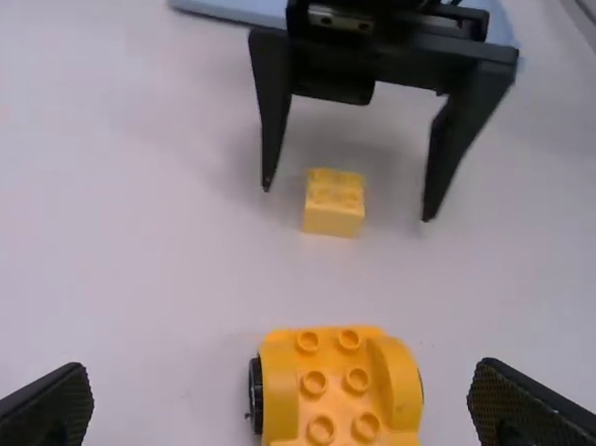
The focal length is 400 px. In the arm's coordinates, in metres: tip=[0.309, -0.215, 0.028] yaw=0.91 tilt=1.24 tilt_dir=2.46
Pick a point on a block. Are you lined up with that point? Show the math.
Block: at (335, 203)
Going straight down, the gripper lands at: (274, 442)
Offset right in the picture ~ 0.032 m
Offset up in the picture ~ 0.121 m
Picture right, in the arm's axes = (cos(yaw), sin(yaw)) = (cos(0.91), sin(0.91)) = (0.614, 0.790)
Picture up, in the arm's axes = (-sin(yaw), cos(yaw)) = (-0.790, 0.614)
Move = offset right * picture right + offset up * picture up = 0.032 * (0.614, 0.790) + 0.121 * (-0.790, 0.614) = (-0.076, 0.100) m
New position = tip + move = (0.309, -0.215) + (-0.076, 0.100) = (0.233, -0.115) m
Distance to move = sqrt((-0.076)**2 + 0.100**2) = 0.126 m
Lined up (within 0.02 m)? 0.126 >= 0.02, so no
